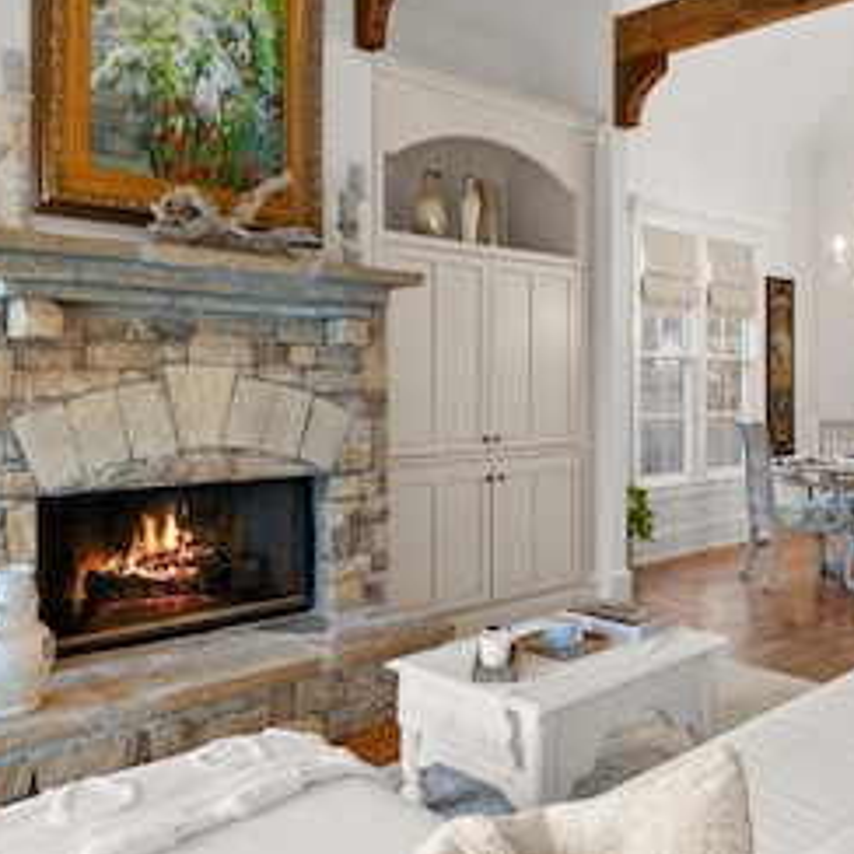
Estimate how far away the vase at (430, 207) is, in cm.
485.9
